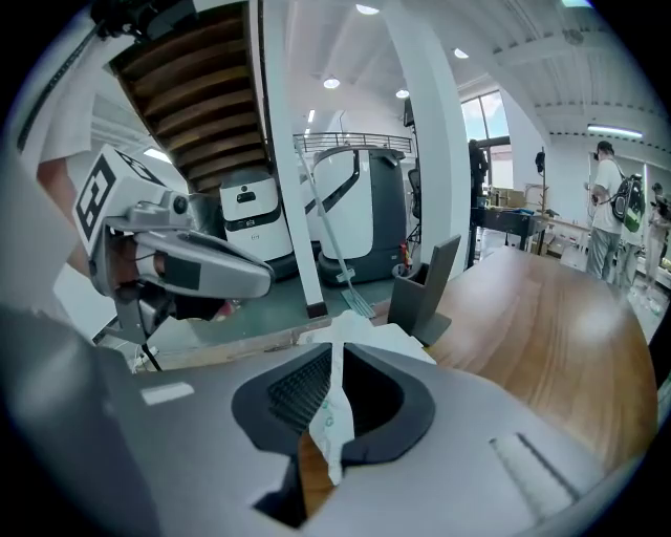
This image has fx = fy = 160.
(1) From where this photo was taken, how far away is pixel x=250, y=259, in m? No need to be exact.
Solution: 0.12 meters.
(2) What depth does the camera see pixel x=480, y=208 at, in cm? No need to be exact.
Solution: 96 centimeters.
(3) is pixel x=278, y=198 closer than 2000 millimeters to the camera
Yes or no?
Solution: Yes.
